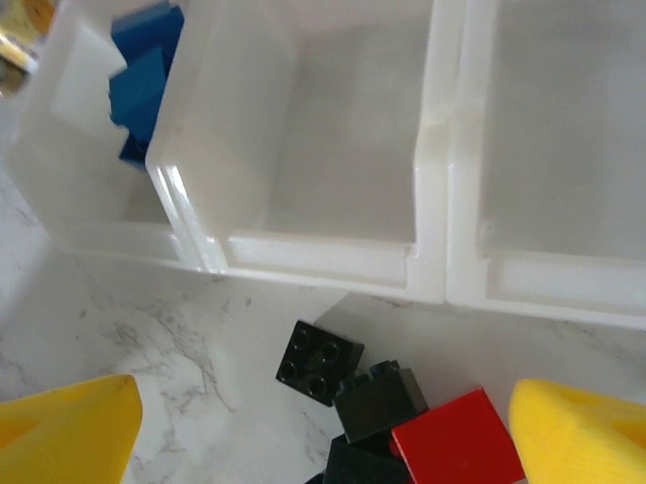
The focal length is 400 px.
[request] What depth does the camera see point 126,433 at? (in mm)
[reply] ~89 mm
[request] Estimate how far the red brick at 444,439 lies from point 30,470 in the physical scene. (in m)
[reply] ~0.132 m
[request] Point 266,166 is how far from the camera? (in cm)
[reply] ~23.7 cm
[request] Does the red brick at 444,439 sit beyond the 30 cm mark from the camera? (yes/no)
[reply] no
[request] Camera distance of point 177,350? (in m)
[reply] ~0.241 m
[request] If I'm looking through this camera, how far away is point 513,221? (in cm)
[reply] ~18.8 cm
